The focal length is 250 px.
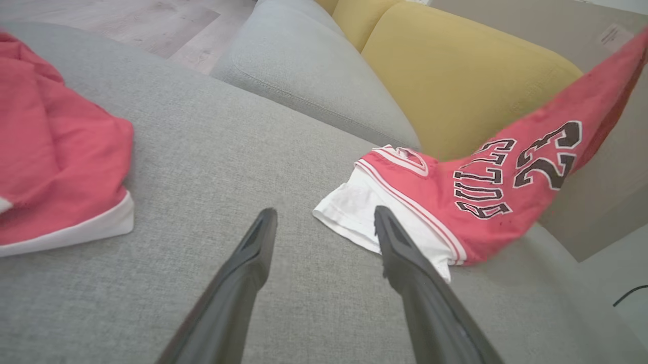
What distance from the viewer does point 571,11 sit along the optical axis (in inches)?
30.42

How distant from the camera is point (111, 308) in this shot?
4.43 inches

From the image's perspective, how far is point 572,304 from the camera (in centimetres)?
32.1

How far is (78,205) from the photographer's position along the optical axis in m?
0.120

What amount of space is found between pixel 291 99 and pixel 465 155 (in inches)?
17.97

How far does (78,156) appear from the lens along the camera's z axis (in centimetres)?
13.7

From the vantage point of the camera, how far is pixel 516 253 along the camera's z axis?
34.4 cm

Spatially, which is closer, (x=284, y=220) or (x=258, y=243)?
(x=258, y=243)

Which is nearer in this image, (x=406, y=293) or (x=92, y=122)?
(x=406, y=293)

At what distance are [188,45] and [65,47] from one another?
1207 millimetres

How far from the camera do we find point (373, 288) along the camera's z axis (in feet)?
0.611

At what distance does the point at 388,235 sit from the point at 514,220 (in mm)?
259

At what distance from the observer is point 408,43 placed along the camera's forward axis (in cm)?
101.5

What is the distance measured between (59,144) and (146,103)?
4.08 inches

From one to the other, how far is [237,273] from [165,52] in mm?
1361

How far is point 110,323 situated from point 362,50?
5.232 ft

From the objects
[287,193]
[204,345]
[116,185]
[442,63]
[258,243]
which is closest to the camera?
[204,345]

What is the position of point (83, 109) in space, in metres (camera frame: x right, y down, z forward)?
(-0.159, -0.048, 0.159)

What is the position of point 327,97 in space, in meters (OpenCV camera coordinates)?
(0.009, -0.189, 0.566)

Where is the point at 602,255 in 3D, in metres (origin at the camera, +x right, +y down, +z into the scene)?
(0.866, 0.227, 0.716)

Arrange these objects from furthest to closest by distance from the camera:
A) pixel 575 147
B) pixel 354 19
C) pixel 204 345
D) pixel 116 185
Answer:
pixel 354 19
pixel 575 147
pixel 116 185
pixel 204 345

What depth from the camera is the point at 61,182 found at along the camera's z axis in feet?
0.396

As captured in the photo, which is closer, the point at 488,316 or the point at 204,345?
the point at 204,345
